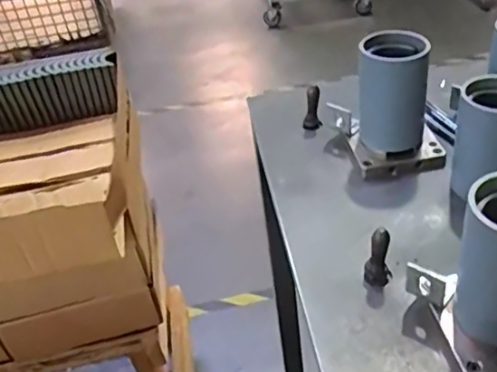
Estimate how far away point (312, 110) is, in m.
0.796
